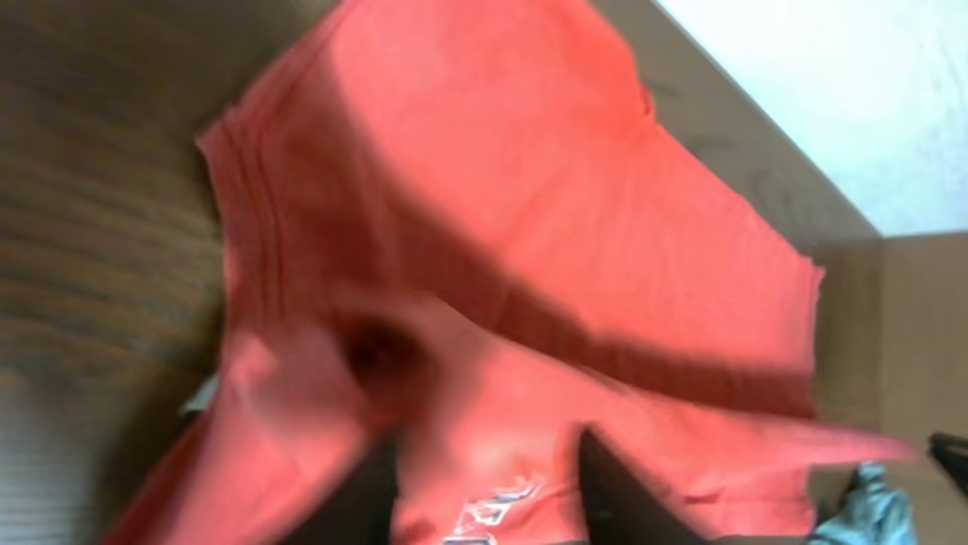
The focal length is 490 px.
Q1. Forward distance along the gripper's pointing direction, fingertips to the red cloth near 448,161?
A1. About 204 mm.

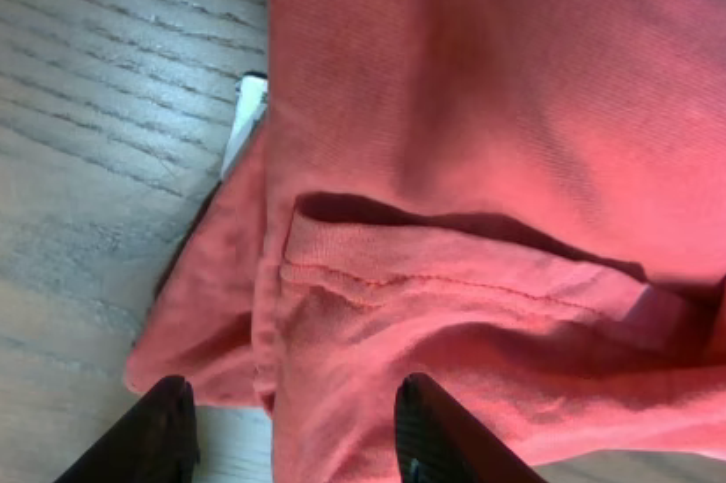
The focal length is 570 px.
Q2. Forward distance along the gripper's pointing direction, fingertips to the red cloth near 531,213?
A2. About 59 mm.

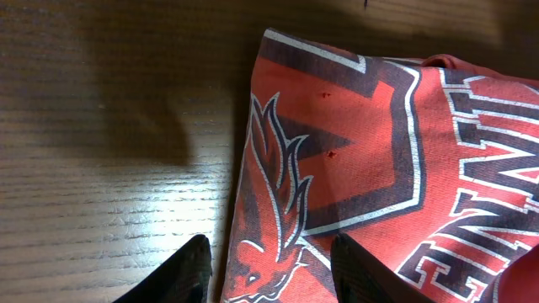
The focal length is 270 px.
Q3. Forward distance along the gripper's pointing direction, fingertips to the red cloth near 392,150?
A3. About 19 mm.

